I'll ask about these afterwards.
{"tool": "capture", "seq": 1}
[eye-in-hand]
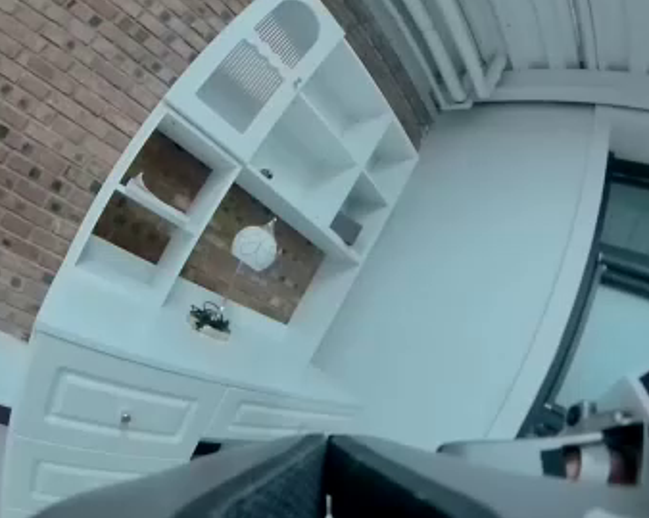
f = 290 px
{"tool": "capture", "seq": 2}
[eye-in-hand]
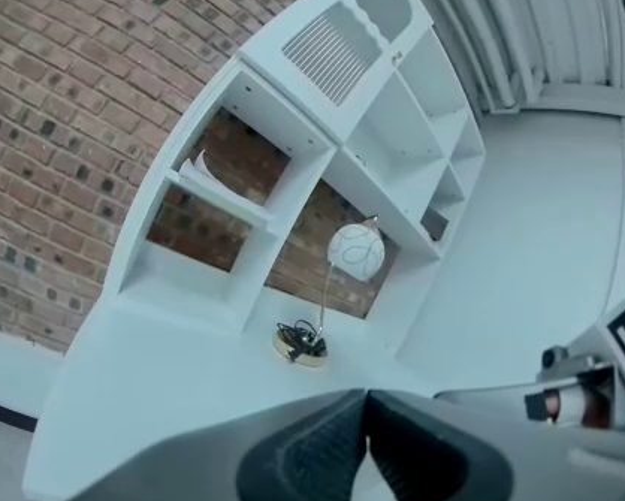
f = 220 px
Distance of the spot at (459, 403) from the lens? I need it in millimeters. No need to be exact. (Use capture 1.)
That's 1042 mm.

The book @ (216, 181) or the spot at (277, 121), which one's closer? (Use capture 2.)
the book @ (216, 181)

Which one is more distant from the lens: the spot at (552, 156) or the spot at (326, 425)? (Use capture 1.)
The farther one is the spot at (552, 156).

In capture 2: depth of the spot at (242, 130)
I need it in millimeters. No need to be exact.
The spot at (242, 130) sits about 702 mm away.

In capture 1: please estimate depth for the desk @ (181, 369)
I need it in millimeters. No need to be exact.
That's 507 mm.

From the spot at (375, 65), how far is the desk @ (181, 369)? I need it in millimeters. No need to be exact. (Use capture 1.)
Close to 1766 mm.

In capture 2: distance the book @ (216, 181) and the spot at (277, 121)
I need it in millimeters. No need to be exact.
Around 249 mm, point to point.

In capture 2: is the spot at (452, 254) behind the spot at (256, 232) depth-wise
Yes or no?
yes

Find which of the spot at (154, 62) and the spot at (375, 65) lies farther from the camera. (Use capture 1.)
The more distant is the spot at (375, 65).

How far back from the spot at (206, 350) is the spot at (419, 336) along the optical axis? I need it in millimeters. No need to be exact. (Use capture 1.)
It's 607 mm deeper.

